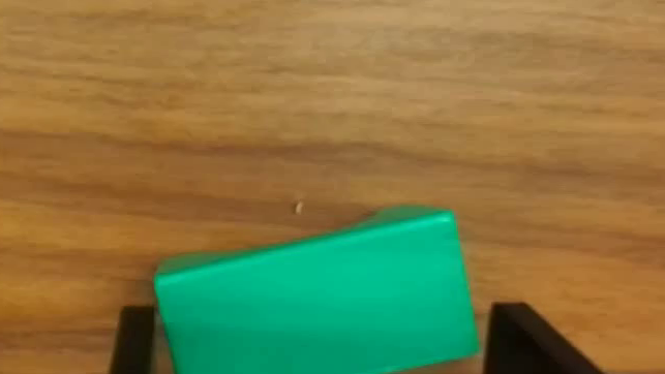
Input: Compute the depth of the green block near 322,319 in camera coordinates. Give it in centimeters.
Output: 15.5 centimeters
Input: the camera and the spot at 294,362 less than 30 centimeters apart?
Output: Yes
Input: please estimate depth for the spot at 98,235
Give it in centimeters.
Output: 17.6 centimeters
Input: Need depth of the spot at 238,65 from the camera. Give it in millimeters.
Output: 182 millimeters
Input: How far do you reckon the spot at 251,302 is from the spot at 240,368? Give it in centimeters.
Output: 1.4 centimeters
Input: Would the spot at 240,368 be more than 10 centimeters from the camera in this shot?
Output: Yes
